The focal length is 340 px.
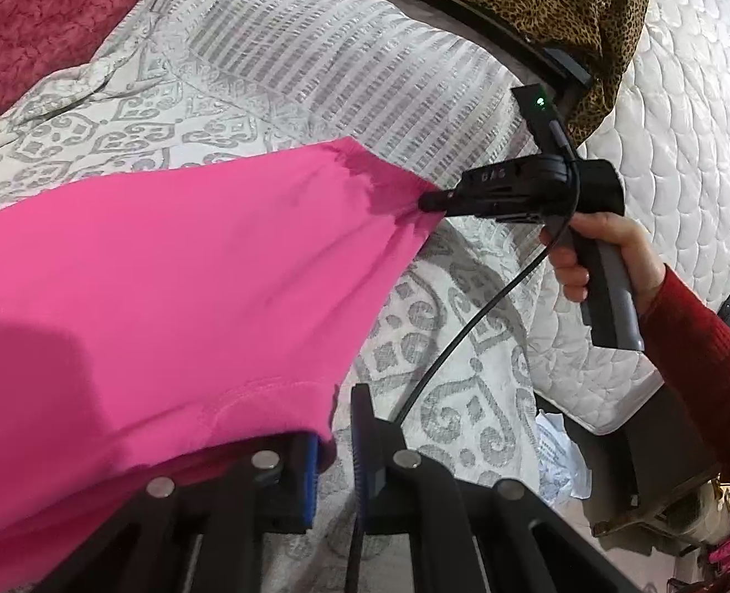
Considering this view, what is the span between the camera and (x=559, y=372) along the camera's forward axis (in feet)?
2.681

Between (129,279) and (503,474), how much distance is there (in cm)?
21.5

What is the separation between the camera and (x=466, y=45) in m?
0.350

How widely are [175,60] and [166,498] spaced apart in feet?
1.473

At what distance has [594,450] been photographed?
0.888m

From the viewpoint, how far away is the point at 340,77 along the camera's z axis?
0.349 meters

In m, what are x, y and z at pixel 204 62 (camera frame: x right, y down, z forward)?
(-0.191, -0.294, 0.312)

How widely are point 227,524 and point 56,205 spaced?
0.175m

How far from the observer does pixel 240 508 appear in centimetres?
5.9

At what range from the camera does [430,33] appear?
345mm

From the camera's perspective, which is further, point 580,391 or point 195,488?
point 580,391

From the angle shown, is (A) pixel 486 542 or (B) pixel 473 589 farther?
(A) pixel 486 542

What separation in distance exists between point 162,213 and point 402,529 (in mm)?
178

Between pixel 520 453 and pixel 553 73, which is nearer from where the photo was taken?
pixel 520 453

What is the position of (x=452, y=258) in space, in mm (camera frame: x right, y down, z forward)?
(80, -34, 301)

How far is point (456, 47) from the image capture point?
0.350m

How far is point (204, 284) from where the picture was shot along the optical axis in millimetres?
146
